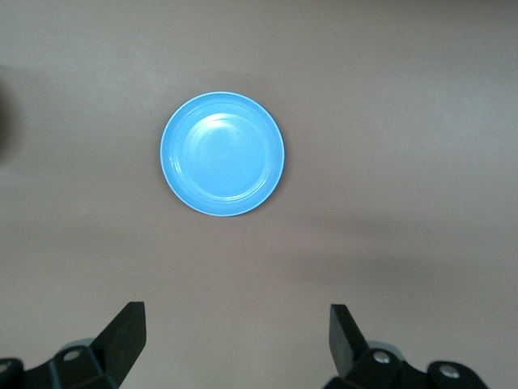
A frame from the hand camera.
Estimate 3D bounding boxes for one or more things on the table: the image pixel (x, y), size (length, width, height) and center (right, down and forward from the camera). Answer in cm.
- blue plate: [222, 153], [19.5, 19.4, 1.7], [-6.0, -6.4, 51.9] cm

